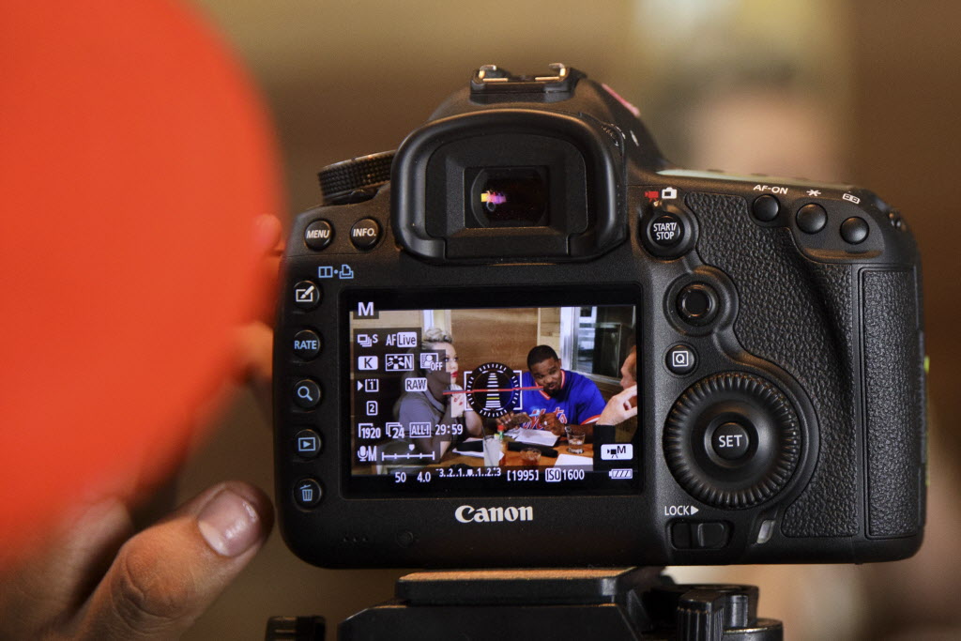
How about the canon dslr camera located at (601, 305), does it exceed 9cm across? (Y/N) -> Y
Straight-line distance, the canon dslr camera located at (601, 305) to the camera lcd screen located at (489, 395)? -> approx. 3.4cm
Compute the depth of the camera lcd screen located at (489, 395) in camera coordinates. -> approx. 34.3cm
